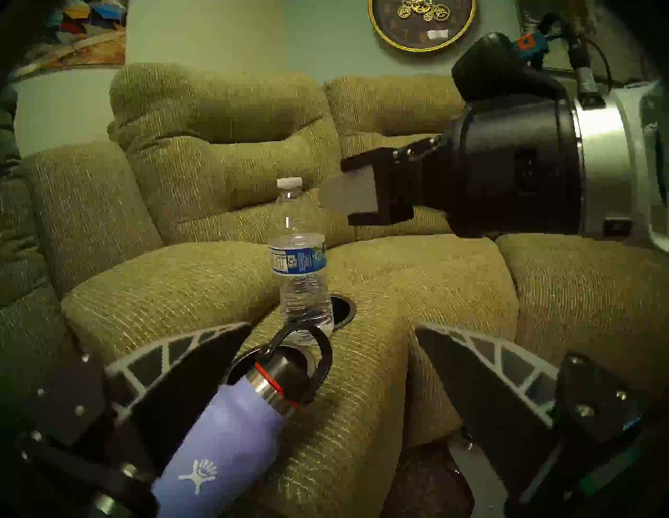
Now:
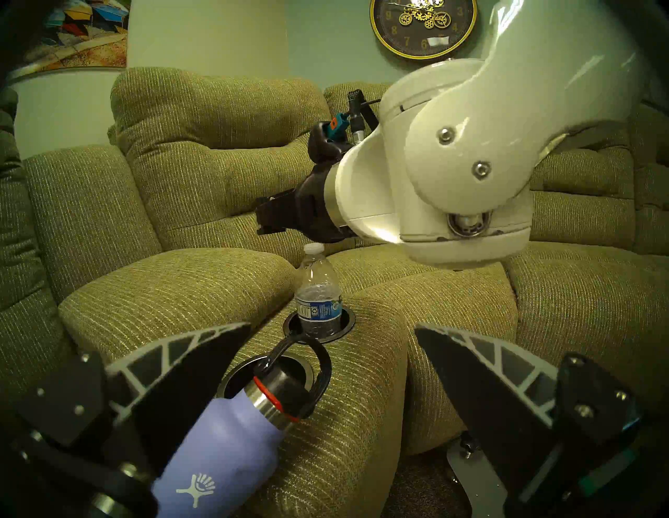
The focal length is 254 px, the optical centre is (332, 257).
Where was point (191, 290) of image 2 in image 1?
[193, 282]
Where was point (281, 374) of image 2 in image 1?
[283, 360]
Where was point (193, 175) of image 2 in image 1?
[193, 170]
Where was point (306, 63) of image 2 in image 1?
[305, 57]
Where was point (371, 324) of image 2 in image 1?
[372, 314]
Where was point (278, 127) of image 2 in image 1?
[278, 121]
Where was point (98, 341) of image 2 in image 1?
[101, 333]
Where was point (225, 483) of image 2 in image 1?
[227, 468]
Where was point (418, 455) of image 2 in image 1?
[419, 446]
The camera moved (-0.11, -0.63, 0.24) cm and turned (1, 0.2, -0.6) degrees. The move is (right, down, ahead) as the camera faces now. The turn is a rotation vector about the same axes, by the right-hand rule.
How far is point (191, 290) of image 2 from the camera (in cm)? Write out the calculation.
Match in image 1: (193, 282)
Lens distortion: small
Without the rotation = (193, 282) rotated by (-1, -0.2, 0.6) degrees = (191, 285)
Parallax in y = 285 - 290 = -5 px, too small to triangulate
Depth by eye: about 32.6 cm
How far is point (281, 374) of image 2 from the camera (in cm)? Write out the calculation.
Match in image 1: (283, 360)
Lens distortion: small
Without the rotation = (283, 360) rotated by (-1, -0.2, 0.6) degrees = (281, 365)
Parallax in y = 365 - 374 = -9 px, too small to triangulate
Depth by eye: about 18.0 cm
